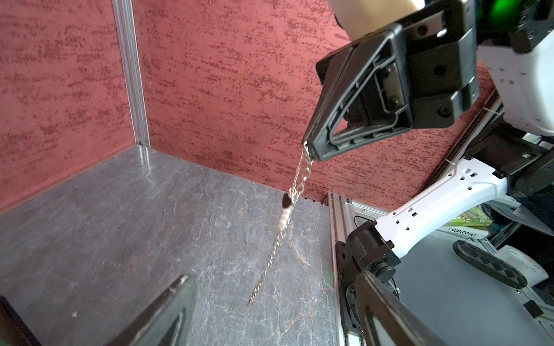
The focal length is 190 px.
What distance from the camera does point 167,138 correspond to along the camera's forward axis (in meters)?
0.74

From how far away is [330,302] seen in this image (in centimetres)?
40.6

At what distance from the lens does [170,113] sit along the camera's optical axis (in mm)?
690

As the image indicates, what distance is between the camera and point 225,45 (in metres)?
0.56

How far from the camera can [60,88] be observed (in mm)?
469

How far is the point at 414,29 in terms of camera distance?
0.12 metres

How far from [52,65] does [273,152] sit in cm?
58.1

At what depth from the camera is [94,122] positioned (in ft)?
1.87

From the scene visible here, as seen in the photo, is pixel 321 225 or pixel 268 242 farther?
pixel 321 225

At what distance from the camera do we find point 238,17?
0.52m

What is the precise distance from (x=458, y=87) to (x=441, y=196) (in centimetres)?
29.4

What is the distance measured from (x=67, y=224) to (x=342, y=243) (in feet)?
2.11

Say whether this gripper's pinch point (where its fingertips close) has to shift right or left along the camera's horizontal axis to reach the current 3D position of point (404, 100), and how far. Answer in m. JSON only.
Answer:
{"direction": "right", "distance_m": 0.088}

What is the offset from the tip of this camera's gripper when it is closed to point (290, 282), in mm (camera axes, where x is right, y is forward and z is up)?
(33, 325, -173)

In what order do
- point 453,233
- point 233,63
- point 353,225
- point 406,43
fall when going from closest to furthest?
point 406,43 → point 233,63 → point 353,225 → point 453,233

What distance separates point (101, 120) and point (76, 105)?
0.08m

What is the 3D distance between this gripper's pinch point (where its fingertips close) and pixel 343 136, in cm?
9.6

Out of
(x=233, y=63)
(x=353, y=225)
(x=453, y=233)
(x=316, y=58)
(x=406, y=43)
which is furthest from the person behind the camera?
(x=453, y=233)

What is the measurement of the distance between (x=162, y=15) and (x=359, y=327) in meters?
0.86

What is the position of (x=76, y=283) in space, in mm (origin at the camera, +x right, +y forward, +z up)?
(-341, 334, -180)

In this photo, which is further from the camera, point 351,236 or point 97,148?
point 97,148

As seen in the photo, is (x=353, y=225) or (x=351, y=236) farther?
(x=353, y=225)

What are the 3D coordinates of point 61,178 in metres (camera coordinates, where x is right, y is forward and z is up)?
(-0.565, 0.513, -0.015)

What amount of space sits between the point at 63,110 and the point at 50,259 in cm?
34.4

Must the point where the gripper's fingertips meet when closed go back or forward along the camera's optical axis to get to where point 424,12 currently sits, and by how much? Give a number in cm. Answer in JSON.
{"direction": "forward", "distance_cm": 2.2}

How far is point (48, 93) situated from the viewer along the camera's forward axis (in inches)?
17.67

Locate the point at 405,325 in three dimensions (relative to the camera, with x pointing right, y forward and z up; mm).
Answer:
(42, 62, -46)
